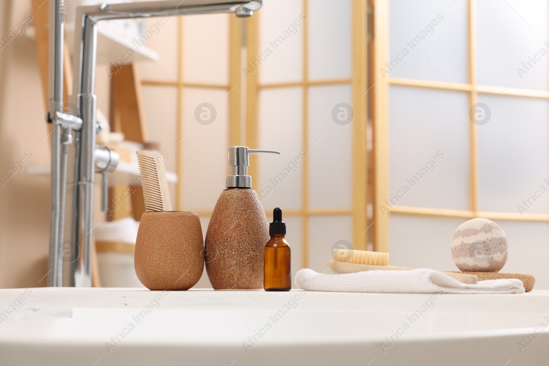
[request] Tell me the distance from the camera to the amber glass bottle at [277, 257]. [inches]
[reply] 37.1 in.
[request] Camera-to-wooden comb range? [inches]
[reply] 38.8 in.
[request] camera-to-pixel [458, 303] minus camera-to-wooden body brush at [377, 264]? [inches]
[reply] -7.2 in.
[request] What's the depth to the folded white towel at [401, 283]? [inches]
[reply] 33.4 in.
